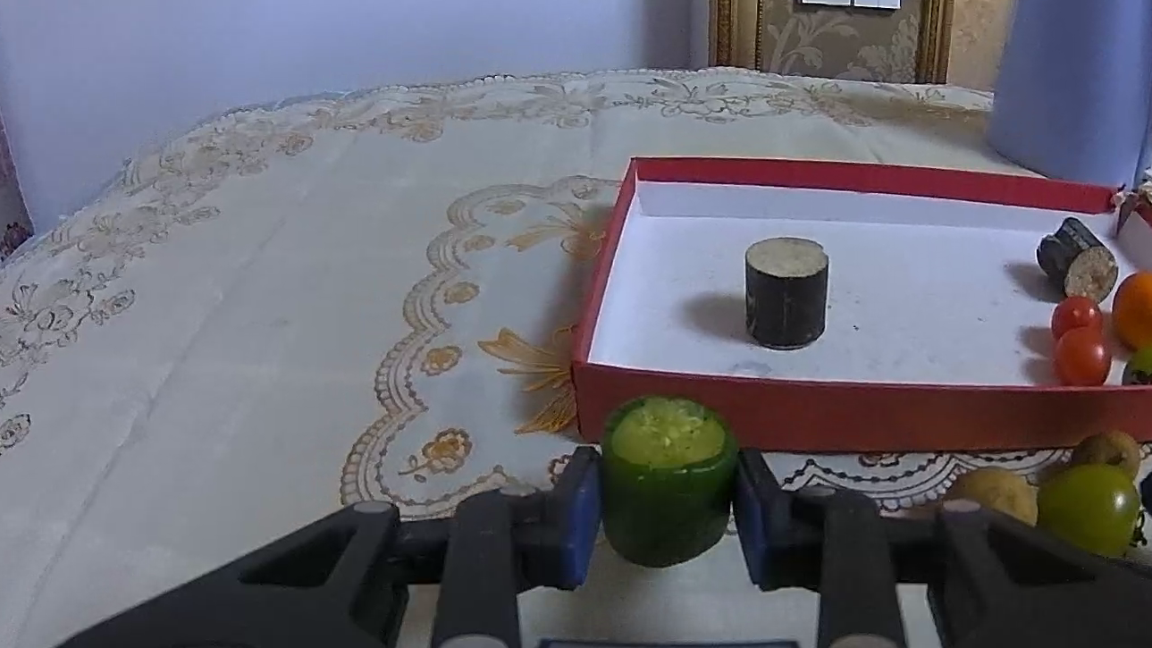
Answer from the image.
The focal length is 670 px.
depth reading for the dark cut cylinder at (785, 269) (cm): 25
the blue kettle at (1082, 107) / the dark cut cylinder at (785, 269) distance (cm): 35
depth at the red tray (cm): 27
